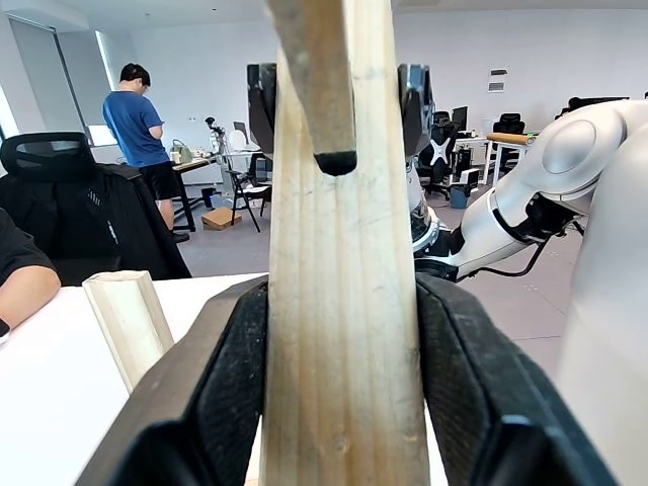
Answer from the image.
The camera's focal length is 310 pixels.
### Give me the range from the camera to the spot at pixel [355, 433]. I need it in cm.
Around 7.5 cm.

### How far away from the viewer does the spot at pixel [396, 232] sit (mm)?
Approximately 85 mm.

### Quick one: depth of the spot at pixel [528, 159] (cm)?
The depth is 32.7 cm.

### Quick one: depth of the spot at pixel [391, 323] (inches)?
Roughly 3.1 in from the viewpoint.

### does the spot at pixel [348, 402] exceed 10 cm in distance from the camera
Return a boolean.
false

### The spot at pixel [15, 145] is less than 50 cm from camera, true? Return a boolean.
false

